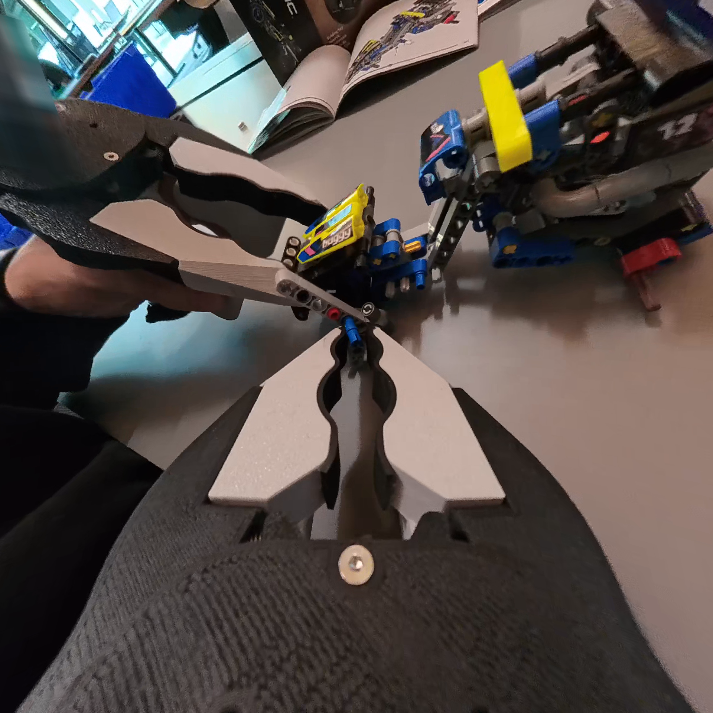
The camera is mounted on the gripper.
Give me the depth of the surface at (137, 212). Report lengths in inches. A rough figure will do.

5 in.

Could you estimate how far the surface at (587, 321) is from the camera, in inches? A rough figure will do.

5 in.

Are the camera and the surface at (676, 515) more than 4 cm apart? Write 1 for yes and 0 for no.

1

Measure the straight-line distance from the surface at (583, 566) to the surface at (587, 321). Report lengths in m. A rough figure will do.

0.10 m.

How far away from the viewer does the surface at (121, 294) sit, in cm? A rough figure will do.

17 cm.

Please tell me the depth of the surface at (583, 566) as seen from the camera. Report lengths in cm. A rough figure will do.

5 cm.

